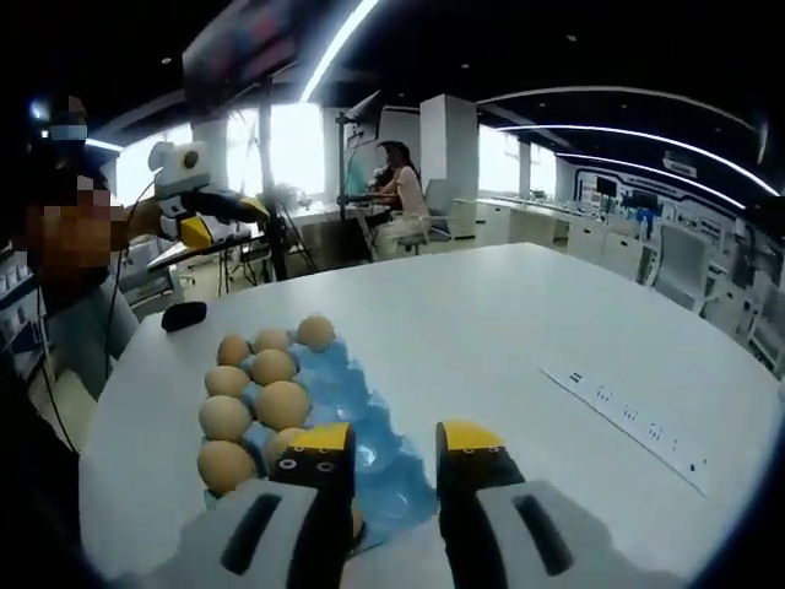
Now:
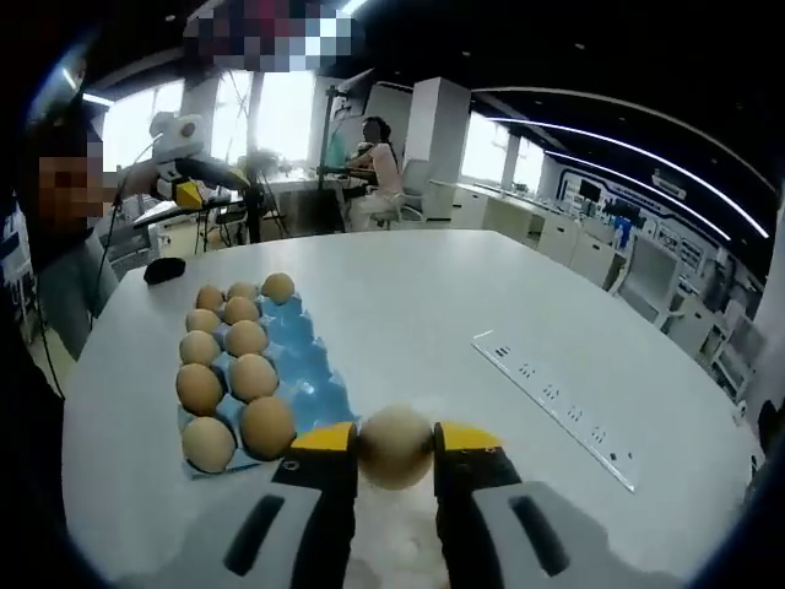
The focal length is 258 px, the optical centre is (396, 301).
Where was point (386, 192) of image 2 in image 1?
[412, 215]
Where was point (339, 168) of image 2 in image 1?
[360, 196]
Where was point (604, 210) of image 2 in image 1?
[622, 204]
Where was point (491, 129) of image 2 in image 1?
[501, 139]
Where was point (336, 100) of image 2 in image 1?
[347, 127]
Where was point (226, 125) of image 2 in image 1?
[239, 164]
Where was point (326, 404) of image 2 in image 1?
[392, 477]
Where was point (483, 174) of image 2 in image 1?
[500, 186]
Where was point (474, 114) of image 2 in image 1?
[482, 127]
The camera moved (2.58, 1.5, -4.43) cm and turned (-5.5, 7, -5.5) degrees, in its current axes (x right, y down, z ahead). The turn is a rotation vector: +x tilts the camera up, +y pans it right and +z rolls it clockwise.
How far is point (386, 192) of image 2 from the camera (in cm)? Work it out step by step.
In image 1: (412, 215)
Lens distortion: too large to triangulate
Depth ≈ 200.6 cm
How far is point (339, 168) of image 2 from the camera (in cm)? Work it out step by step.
In image 1: (360, 196)
Lens distortion: too large to triangulate
Depth ≈ 152.3 cm
